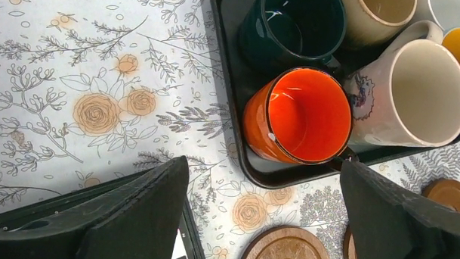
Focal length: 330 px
Q: Pushing the orange ceramic mug seen at (297, 119) away from the tall cream mug seen at (407, 91): right or left, camera view?
A: left
Q: If you listed the objects in the order a Hebrew reader scans a line, which comes first, the tall cream mug seen at (407, 91) or the orange ceramic mug seen at (297, 119)?
A: the tall cream mug
